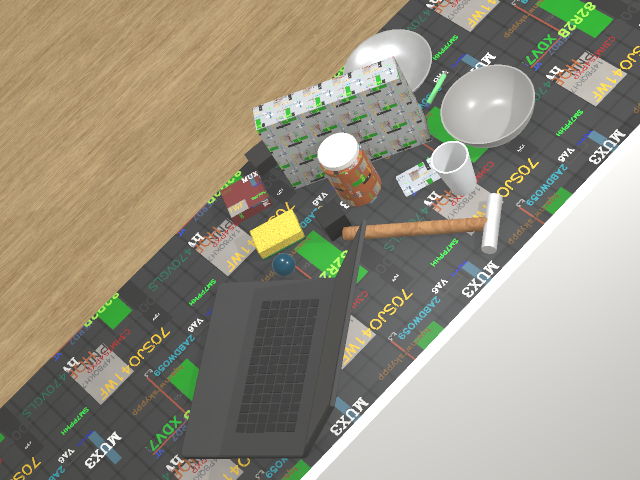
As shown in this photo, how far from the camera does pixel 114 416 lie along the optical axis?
10.552 feet

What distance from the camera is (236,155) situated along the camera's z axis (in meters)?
4.305

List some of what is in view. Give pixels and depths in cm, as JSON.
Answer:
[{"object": "sponge", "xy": [277, 234], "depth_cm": 327.0}, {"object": "bowl", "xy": [488, 106], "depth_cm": 328.6}]

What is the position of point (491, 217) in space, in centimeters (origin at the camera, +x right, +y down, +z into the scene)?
(30.1, -3.9, 312.2)

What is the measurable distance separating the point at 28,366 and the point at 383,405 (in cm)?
162.9

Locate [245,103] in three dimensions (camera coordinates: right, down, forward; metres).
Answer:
(-0.184, -0.337, 4.387)

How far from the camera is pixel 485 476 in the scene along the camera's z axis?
10.035 ft

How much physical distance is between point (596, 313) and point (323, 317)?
1.578 ft

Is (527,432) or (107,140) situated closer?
(527,432)

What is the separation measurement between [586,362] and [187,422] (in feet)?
2.320

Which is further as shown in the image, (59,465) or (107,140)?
(107,140)

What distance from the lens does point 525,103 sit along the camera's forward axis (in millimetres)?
3241

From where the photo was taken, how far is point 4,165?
457.2cm

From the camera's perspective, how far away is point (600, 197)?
2.860 meters

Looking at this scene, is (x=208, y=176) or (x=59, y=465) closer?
(x=59, y=465)

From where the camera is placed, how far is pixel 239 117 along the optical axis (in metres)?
4.369

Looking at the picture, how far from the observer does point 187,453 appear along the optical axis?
10.174 feet

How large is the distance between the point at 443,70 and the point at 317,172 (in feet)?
1.032
